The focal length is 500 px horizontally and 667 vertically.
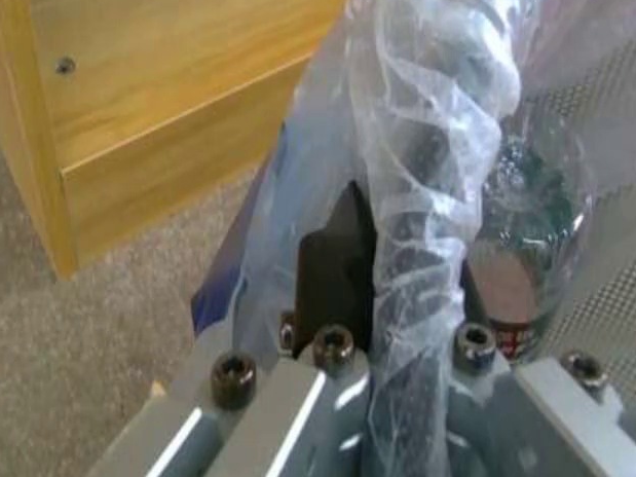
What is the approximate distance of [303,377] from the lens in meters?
0.088

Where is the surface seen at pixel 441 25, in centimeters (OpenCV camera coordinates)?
(2.7, -3.5, 10.9)

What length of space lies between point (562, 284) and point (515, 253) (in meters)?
0.026

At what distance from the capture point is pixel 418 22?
0.112 m

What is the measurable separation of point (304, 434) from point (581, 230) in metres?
0.158

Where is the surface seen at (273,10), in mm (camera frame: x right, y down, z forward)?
(-39, -150, 439)

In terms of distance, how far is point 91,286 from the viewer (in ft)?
1.297

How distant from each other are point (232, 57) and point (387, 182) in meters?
0.322

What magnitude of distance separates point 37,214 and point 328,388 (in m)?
0.353

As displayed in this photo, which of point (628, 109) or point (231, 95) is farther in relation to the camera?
point (231, 95)

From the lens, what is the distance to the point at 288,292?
0.498ft

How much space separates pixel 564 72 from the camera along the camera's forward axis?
0.534 feet

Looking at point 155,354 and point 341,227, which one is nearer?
point 341,227

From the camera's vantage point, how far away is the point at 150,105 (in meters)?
0.362

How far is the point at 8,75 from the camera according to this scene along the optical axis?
278 millimetres

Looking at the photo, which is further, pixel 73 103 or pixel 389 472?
pixel 73 103

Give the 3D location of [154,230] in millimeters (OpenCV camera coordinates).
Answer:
(-138, -5, 427)

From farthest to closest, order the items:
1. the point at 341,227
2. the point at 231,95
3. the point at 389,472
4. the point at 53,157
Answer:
the point at 231,95 → the point at 53,157 → the point at 341,227 → the point at 389,472

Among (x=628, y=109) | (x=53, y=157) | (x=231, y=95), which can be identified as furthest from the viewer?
(x=231, y=95)

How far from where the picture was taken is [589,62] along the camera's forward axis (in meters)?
0.161

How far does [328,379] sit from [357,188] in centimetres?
4.7

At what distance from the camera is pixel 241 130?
42.5 centimetres

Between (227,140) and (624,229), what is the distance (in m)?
0.306
